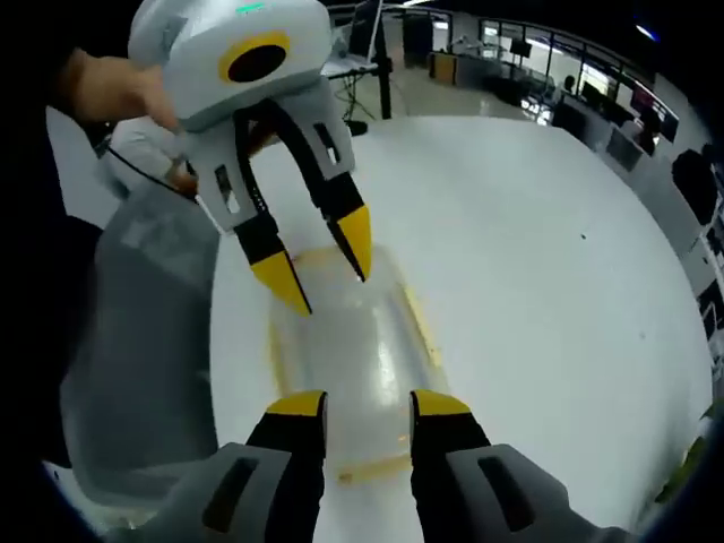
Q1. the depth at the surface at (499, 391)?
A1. Around 19.1 centimeters.

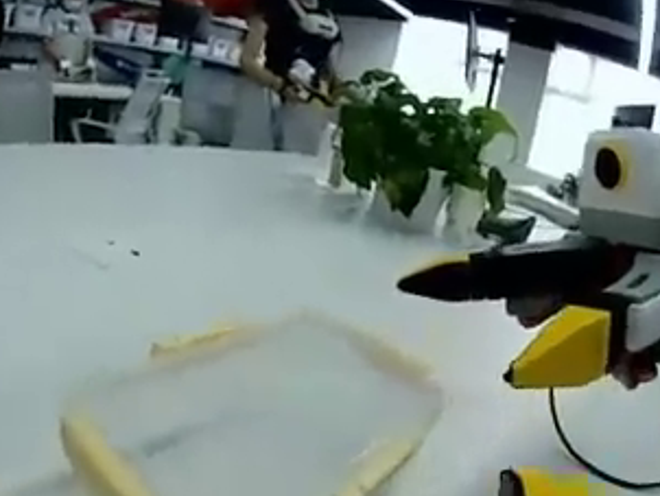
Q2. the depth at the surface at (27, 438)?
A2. Around 19.7 centimeters.

